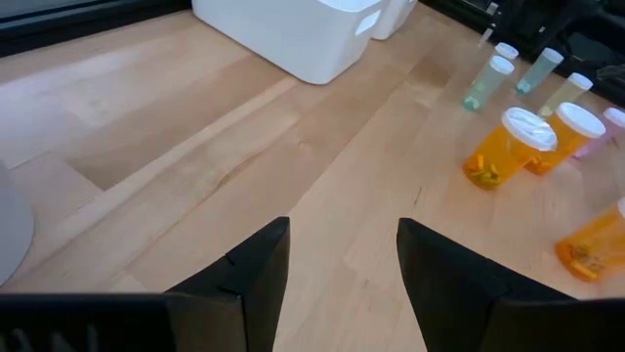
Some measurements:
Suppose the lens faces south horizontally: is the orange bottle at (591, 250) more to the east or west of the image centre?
west
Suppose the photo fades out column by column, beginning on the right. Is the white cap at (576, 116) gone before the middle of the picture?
yes
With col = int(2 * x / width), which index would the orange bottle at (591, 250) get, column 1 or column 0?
column 1
